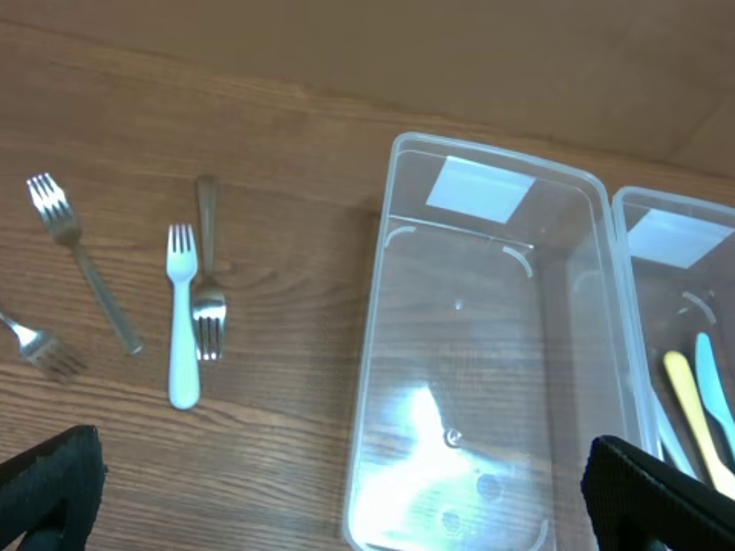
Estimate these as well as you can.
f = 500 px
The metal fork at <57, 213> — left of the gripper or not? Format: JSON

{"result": true}

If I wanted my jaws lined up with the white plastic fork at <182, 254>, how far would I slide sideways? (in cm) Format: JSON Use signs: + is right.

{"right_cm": -14.0}

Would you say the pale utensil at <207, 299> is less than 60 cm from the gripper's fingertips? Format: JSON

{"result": true}

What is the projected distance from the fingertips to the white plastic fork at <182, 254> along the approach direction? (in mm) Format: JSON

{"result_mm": 320}

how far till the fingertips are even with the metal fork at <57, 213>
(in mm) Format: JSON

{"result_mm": 335}

